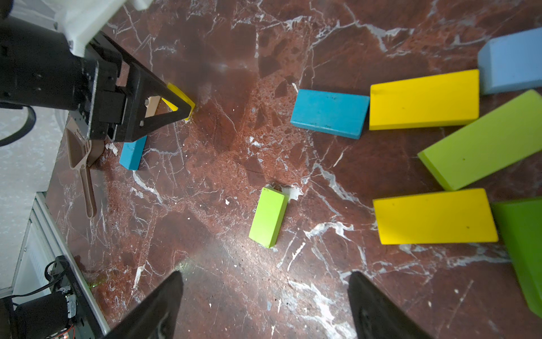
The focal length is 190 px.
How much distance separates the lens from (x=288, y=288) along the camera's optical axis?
0.182 metres

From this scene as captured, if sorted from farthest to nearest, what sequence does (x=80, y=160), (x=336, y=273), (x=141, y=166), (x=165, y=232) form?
1. (x=80, y=160)
2. (x=141, y=166)
3. (x=165, y=232)
4. (x=336, y=273)

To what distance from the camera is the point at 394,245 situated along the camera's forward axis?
0.147 meters

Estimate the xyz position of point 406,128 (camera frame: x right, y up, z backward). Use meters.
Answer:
(0.110, 0.030, -0.148)

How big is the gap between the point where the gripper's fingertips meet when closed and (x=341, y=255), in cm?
9.6

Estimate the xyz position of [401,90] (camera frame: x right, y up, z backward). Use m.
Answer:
(0.100, 0.054, -0.139)

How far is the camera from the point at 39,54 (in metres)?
0.135

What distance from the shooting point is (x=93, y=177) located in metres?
0.365

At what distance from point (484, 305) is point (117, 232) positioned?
43.4cm

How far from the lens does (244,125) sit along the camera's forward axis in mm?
217

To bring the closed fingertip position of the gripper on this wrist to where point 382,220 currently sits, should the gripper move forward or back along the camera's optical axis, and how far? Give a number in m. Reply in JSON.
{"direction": "forward", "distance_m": 0.044}

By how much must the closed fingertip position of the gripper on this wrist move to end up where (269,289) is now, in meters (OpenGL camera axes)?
(0.004, -0.061, -0.096)

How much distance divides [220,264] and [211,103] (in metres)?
0.182

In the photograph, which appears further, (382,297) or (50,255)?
(50,255)

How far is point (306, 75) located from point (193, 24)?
0.627 ft

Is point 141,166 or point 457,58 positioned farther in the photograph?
point 141,166

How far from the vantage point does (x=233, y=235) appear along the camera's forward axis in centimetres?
21.4

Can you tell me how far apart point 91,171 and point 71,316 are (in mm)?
243

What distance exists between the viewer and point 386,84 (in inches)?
5.66

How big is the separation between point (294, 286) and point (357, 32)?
223 millimetres

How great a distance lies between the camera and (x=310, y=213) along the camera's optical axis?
17.7 cm

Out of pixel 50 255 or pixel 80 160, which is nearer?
pixel 80 160

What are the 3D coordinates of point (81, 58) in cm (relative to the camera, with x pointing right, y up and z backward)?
(-14.7, 8.4, -15.2)

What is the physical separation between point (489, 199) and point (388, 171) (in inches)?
2.33

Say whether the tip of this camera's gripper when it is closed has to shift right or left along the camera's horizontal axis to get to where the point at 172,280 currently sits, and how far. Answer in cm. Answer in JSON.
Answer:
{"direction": "left", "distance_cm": 4.2}

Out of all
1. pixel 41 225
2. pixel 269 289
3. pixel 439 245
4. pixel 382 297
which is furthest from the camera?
pixel 41 225

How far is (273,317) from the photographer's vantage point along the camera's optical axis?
0.187 metres
